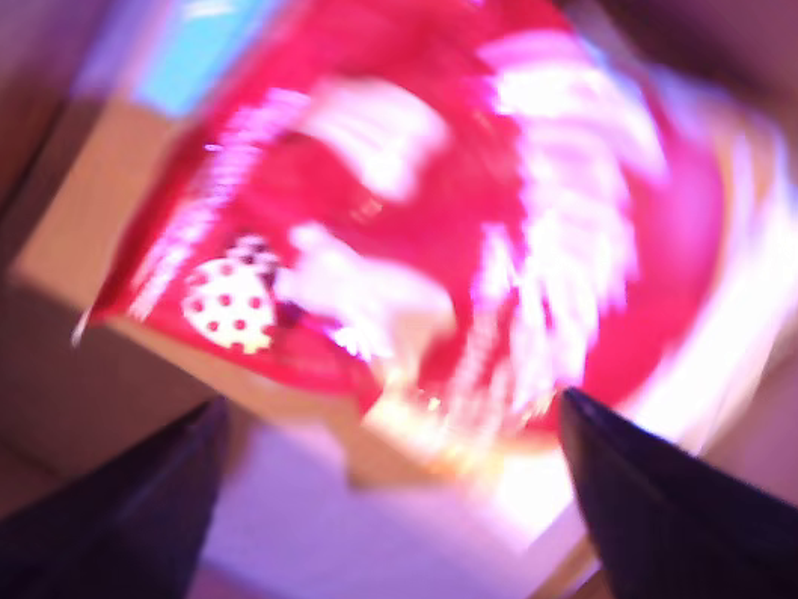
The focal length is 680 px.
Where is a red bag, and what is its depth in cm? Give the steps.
Position in the image: (421, 207)
Opposite edges: (234, 77), (616, 400)
Size in pixels = √((616 − 234)² + (400 − 77)²) = 500 px
True size ≈ 11.3 cm
Distance from the camera = focal length × true size / size in pixels = 680 × 11.3 / 500 = 15.4 cm
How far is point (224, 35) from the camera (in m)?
0.168
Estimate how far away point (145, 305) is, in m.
0.143
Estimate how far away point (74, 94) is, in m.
0.170
